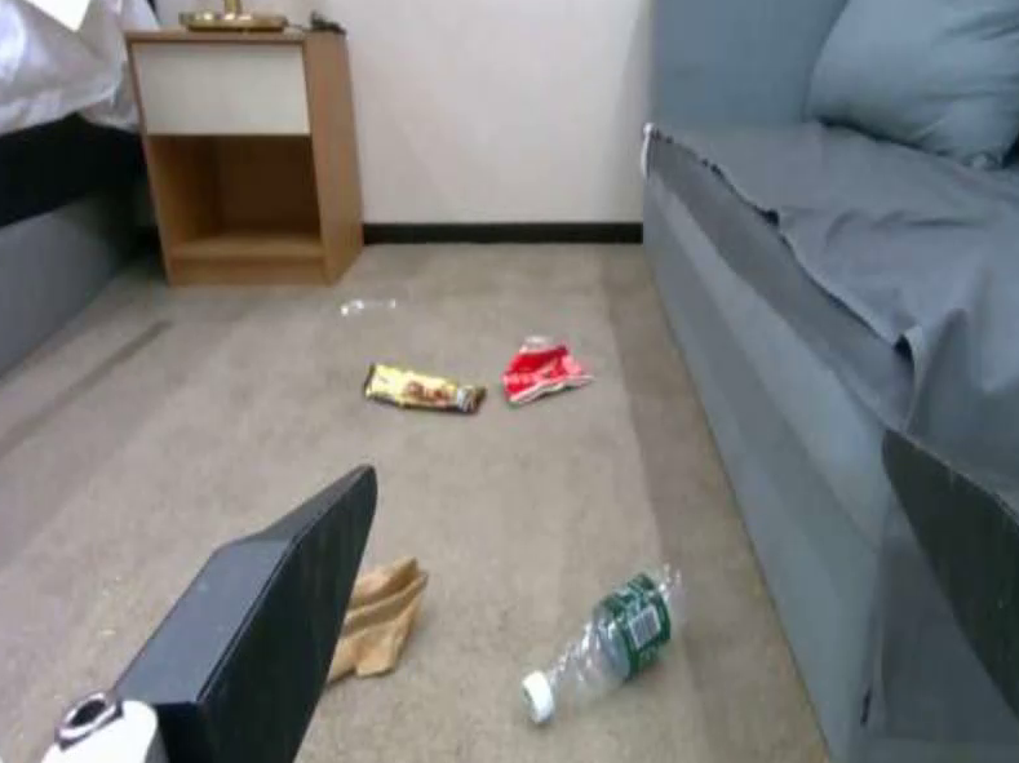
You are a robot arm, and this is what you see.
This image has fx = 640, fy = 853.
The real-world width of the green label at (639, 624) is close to 5.2 cm.
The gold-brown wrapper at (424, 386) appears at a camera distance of 109.6 cm.
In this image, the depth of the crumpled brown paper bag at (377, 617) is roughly 63.5 cm.
